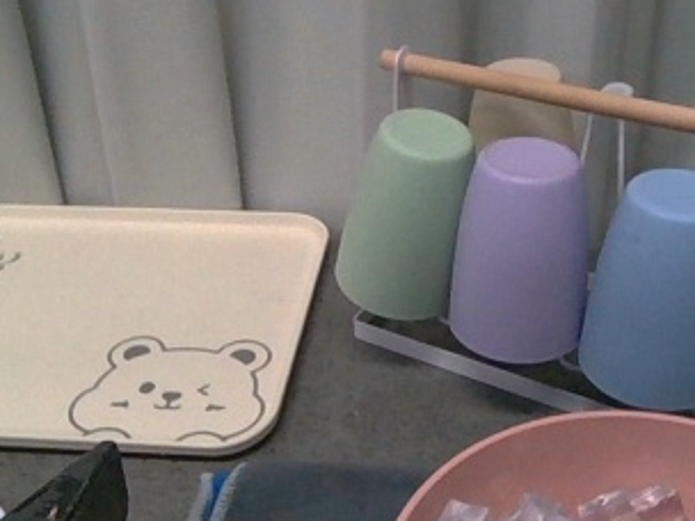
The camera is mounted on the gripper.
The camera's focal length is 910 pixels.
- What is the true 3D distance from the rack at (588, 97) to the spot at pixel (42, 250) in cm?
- 43.1 cm.
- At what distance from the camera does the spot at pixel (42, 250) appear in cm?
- 71.5 cm.
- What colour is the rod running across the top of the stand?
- The rod is a light wooden brown.
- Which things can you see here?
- There is a tray with a bear drawing, several upside-down cups on a rack, a bowl holding clear chunks, a folded cloth, a curtain and a dark gripper tip.
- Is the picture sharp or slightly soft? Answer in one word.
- Soft
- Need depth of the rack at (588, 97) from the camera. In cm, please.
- 51.7 cm.
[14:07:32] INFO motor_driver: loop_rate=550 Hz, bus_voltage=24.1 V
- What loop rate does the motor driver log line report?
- The log line reports a loop rate of 550 Hz.
